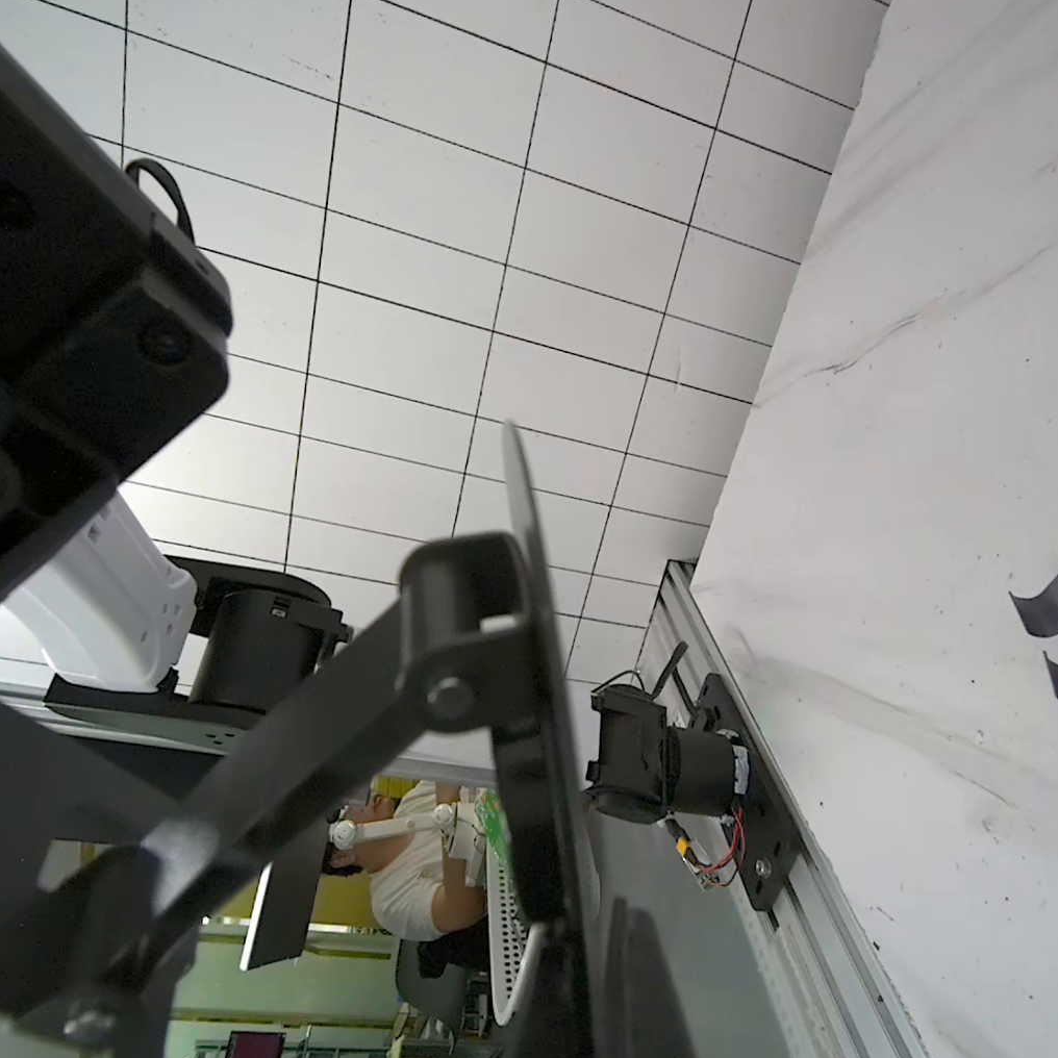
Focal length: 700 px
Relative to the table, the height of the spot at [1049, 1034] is 0.0 cm.
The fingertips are 24.9 cm off the table.
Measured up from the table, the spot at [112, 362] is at 33.2 cm.
